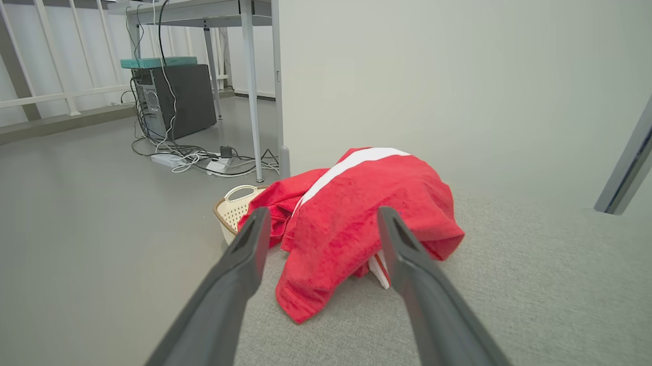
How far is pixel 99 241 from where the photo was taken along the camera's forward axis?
3.144 ft

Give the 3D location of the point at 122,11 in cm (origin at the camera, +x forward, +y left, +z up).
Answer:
(144.6, 109.5, 92.5)

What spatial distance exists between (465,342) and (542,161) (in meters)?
0.847

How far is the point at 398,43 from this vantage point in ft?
2.439

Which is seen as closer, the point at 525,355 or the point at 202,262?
the point at 525,355

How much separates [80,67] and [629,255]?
3.089m

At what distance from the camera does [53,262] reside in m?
0.858

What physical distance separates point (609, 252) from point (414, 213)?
286mm

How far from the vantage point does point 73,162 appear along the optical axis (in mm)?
1567

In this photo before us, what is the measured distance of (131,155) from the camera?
5.516 ft

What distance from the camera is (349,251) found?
22.8cm

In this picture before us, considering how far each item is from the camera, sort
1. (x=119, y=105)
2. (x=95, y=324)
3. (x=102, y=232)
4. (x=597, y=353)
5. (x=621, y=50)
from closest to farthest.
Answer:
(x=597, y=353) → (x=621, y=50) → (x=95, y=324) → (x=102, y=232) → (x=119, y=105)

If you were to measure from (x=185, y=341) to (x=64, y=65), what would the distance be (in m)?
2.899

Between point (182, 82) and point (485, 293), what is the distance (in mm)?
2094

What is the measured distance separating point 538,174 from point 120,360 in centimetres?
115.2

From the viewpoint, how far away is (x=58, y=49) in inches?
76.04

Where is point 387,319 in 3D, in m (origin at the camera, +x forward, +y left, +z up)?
(0.235, -0.056, -0.124)

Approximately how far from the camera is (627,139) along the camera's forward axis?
59.5 centimetres

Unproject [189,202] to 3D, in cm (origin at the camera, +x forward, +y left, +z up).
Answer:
(121.2, 61.4, -8.7)

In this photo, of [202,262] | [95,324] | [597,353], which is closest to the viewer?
[597,353]

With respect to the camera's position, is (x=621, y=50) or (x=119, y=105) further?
(x=119, y=105)

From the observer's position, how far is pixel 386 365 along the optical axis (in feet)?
0.665

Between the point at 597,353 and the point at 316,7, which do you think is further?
the point at 316,7
